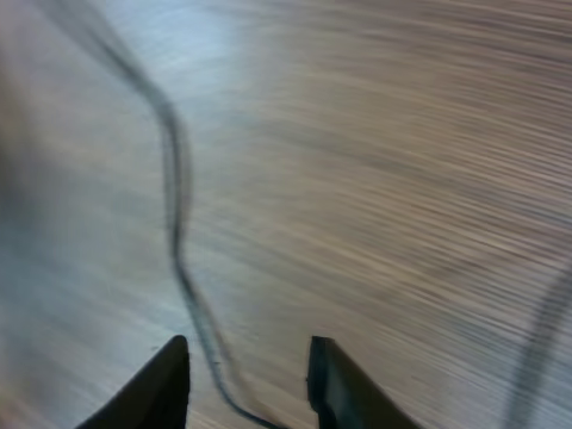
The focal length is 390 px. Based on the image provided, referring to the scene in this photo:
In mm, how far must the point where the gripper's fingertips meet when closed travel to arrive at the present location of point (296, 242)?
101

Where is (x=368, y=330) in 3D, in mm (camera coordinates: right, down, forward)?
(40, 57, 193)

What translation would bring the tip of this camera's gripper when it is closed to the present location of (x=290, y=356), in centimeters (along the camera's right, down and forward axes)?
(1.0, 4.3, 11.6)

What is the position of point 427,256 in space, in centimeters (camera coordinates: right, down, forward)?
(6.2, 1.9, 17.5)

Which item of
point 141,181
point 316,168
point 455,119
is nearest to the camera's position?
point 455,119

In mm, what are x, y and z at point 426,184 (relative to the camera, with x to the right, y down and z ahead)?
(59, -13, 168)

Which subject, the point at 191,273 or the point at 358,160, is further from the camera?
the point at 191,273

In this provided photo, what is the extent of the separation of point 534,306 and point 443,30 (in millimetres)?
118

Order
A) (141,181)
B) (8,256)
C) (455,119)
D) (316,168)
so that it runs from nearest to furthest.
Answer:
(455,119) < (316,168) < (141,181) < (8,256)

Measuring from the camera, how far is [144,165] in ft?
0.68

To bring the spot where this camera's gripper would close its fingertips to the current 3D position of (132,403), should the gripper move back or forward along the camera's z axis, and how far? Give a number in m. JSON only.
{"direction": "back", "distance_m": 0.035}

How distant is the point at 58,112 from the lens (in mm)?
218

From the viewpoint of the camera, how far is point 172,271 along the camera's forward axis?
22.0 cm

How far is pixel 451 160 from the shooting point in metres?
0.16

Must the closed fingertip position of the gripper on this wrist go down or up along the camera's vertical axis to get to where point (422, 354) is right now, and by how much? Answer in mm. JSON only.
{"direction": "down", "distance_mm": 31}

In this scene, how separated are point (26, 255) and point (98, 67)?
0.15 metres

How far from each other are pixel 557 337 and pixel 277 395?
13.8 cm

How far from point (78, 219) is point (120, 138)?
0.07 m

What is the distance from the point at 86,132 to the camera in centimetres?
21.6

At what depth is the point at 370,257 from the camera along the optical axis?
0.18m

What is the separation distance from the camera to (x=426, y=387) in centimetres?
19.1

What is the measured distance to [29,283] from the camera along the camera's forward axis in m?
0.26

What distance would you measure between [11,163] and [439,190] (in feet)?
0.84

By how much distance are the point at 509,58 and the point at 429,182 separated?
0.174ft

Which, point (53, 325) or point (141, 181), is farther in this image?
point (53, 325)

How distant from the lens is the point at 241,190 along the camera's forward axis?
0.19 metres

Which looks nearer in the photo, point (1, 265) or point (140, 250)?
point (140, 250)
